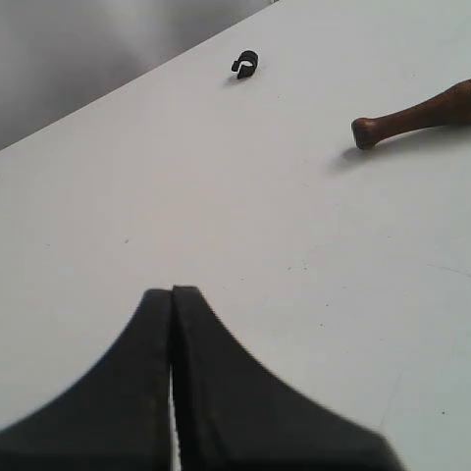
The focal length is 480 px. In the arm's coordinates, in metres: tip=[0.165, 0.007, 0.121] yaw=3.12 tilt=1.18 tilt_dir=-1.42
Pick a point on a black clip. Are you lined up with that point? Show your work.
Black clip: pixel (245, 66)
Spot straight below the gripper: below the image
Offset right in the image ≈ 0.020 m
Offset up in the image ≈ 0.417 m
Image right, in the arm's axes = (cos(yaw), sin(yaw)) = (cos(3.12), sin(3.12)) = (-1.000, 0.022)
Image up, in the arm's axes = (-sin(yaw), cos(yaw)) = (-0.022, -1.000)
Move = offset right * image right + offset up * image up = 0.020 * (-1.000, 0.022) + 0.417 * (-0.022, -1.000) = (-0.029, -0.417) m
Target = tip + move = (0.165, 0.007) + (-0.029, -0.417) = (0.136, -0.410) m
Distance to move = sqrt((-0.029)^2 + (-0.417)^2) = 0.418 m
Lined up (within 0.02 m)? 0.418 >= 0.02, so no
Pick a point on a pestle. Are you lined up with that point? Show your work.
Pestle: pixel (418, 115)
Spot straight below the gripper: below the image
Offset right in the image ≈ 0.125 m
Offset up in the image ≈ 0.219 m
Image right, in the arm's axes = (cos(yaw), sin(yaw)) = (cos(3.12), sin(3.12)) = (-1.000, 0.022)
Image up, in the arm's axes = (-sin(yaw), cos(yaw)) = (-0.022, -1.000)
Move = offset right * image right + offset up * image up = 0.125 * (-1.000, 0.022) + 0.219 * (-0.022, -1.000) = (-0.130, -0.216) m
Target = tip + move = (0.165, 0.007) + (-0.130, -0.216) = (0.035, -0.209) m
Distance to move = sqrt((-0.130)^2 + (-0.216)^2) = 0.252 m
Lined up (within 0.02 m)? 0.252 >= 0.02, so no
